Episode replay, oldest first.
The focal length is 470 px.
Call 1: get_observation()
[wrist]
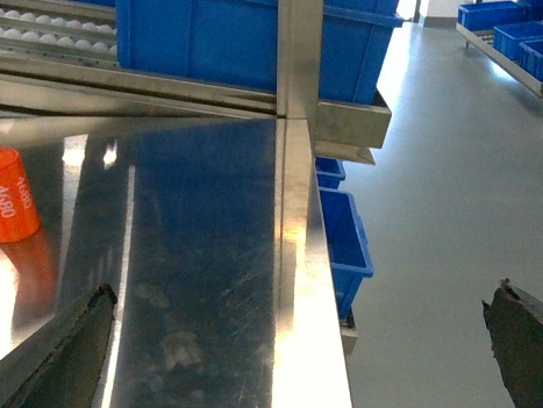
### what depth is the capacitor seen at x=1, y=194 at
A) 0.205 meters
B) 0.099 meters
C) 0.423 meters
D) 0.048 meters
C

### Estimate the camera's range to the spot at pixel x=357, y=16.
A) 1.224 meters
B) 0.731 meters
B

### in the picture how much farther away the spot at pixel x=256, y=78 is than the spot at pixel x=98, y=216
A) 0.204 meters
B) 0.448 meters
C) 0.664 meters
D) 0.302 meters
D

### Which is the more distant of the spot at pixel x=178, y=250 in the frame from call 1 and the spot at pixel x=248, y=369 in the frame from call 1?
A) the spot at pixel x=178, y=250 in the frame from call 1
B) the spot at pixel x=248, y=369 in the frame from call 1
A

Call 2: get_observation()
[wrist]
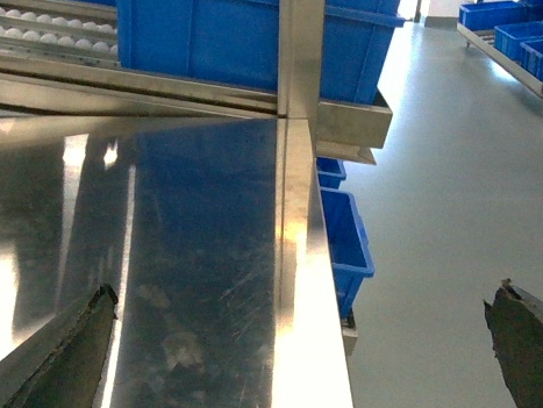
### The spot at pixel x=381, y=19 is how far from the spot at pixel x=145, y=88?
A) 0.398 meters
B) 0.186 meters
A

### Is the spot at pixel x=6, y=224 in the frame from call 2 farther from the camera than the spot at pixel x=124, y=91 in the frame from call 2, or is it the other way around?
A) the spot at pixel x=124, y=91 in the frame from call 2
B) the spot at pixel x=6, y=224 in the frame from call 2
A

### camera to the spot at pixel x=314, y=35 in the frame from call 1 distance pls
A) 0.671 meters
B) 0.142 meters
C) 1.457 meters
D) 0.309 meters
A

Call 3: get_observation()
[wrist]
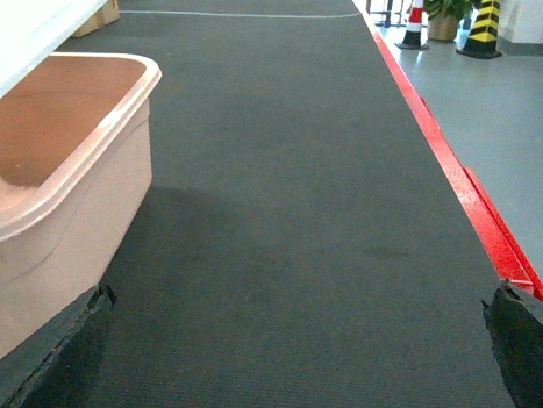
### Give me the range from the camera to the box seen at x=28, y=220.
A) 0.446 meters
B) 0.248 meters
B

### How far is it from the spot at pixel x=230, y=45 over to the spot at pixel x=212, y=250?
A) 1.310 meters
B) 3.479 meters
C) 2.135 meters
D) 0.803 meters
D

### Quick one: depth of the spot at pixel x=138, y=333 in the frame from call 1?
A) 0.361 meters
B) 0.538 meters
A

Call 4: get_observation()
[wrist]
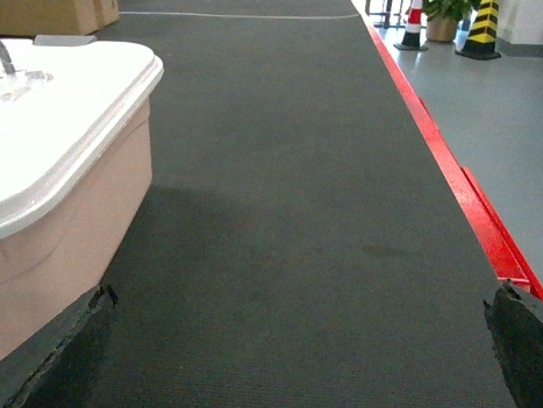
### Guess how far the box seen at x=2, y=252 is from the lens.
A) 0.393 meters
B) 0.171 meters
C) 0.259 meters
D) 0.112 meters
C

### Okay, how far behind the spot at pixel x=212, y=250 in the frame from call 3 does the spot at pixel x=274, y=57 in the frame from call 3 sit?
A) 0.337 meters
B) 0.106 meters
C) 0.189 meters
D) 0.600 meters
D

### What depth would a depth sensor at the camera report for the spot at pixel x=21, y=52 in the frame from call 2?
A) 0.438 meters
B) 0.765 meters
B

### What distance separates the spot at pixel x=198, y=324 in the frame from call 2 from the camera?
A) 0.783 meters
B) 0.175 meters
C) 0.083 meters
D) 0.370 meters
D

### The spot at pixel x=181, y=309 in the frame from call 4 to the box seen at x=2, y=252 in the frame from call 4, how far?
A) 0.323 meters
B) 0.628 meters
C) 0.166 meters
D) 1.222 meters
C

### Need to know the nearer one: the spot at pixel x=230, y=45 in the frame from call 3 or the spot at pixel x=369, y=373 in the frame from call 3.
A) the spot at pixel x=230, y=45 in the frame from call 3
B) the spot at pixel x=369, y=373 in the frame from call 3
B

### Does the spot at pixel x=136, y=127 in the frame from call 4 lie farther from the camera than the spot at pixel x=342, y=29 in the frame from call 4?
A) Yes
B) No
B

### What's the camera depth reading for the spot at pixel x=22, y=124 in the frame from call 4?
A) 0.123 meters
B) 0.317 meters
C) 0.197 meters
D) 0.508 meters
B

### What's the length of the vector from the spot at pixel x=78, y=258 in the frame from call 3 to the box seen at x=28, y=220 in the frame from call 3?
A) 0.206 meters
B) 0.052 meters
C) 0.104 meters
C

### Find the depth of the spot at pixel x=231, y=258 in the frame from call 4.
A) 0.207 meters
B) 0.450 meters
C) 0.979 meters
B

